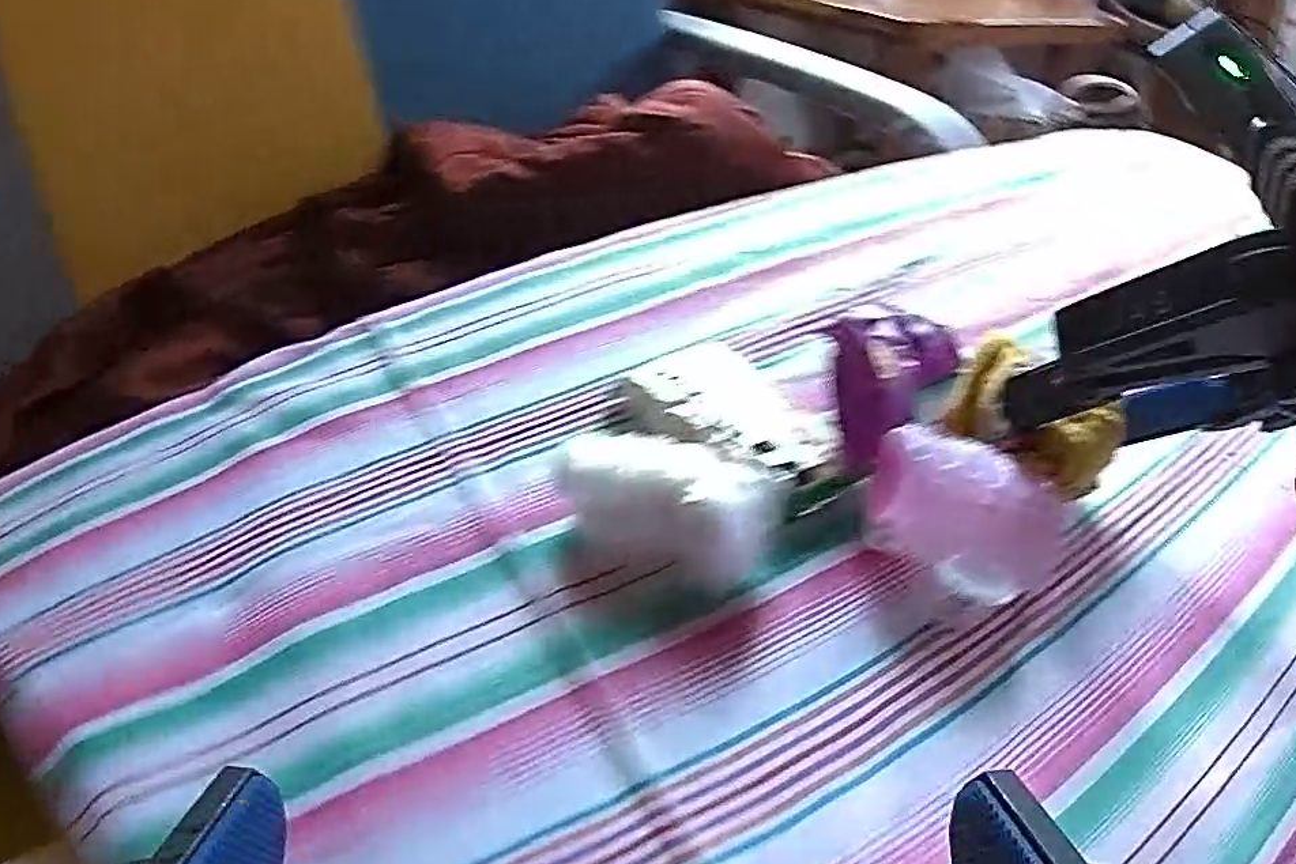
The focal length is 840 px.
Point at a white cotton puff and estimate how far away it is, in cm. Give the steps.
Pixel: (645, 498)
Endpoints: (559, 466), (770, 540)
Size in pixels = √((770 - 559)² + (540 - 466)²) = 224 px
True size ≈ 7.5 cm
Distance from the camera = focal length × true size / size in pixels = 840 × 7.5 / 224 = 28.1 cm
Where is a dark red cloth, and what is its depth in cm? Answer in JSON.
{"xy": [456, 204], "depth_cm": 63.3}
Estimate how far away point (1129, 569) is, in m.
0.27
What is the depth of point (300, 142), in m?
0.78
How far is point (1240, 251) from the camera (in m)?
0.15
